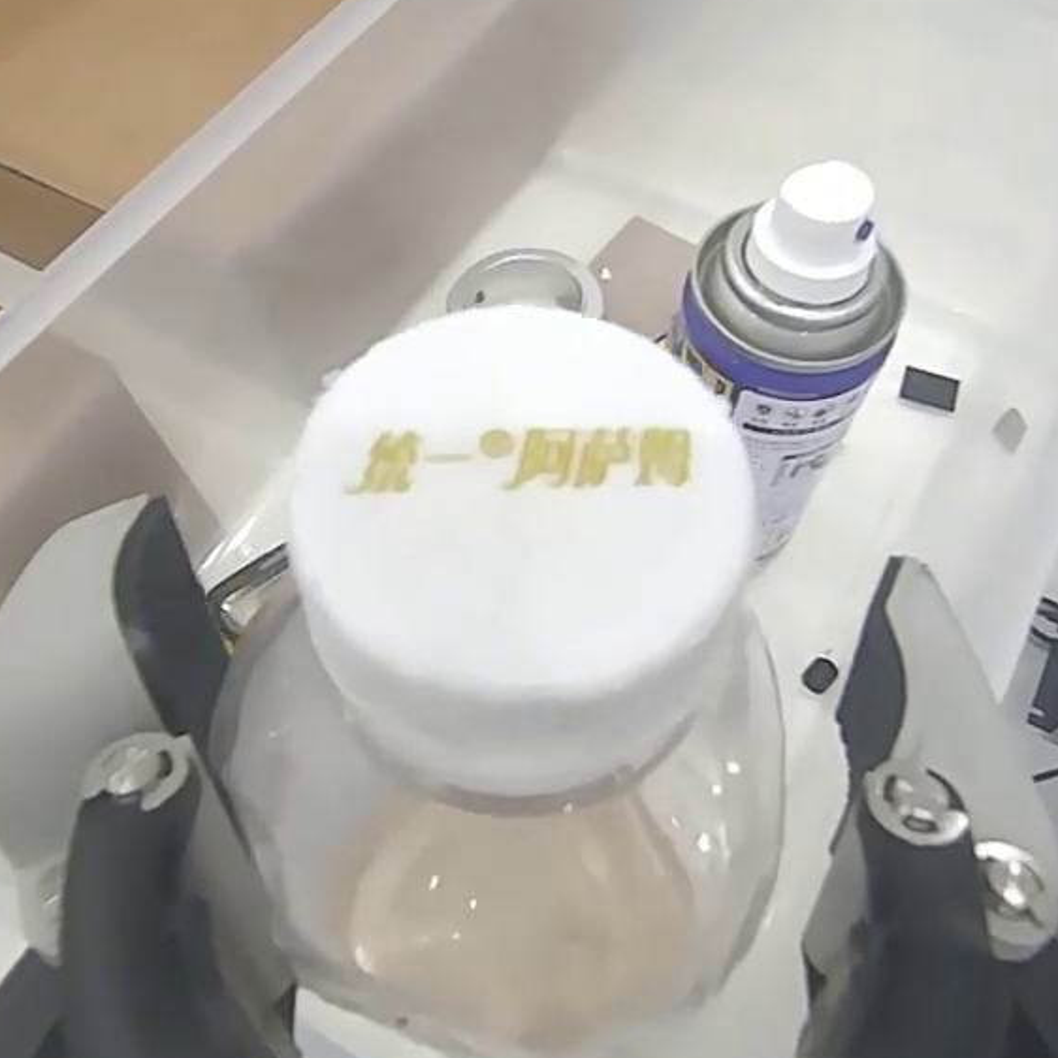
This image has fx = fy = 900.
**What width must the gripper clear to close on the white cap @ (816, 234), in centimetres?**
around 2.2 centimetres

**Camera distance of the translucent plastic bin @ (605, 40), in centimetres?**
around 28.8 centimetres

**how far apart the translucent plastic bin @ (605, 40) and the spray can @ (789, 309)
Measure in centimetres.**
around 17.1 centimetres

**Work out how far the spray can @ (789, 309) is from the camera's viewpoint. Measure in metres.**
around 0.169 metres

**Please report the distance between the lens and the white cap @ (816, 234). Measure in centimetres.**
around 16.1 centimetres

